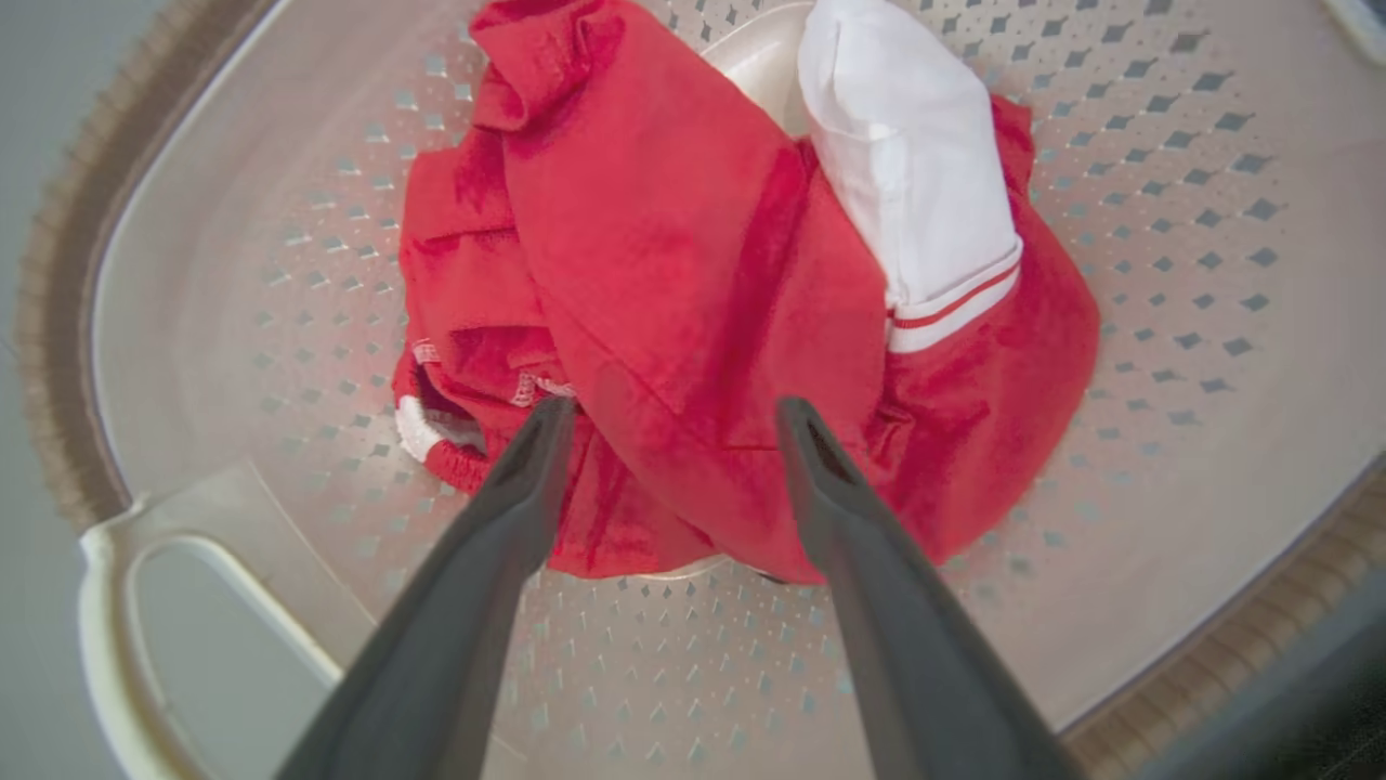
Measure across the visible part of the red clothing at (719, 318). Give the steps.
Actual size ~ 22.7 cm
Edges: (402, 235), (1072, 411)
Size in pixels = sqrt((1072 - 402)**2 + (411 - 235)**2) = 693 px
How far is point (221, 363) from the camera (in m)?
0.140
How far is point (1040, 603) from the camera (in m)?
0.129
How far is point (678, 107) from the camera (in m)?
0.162
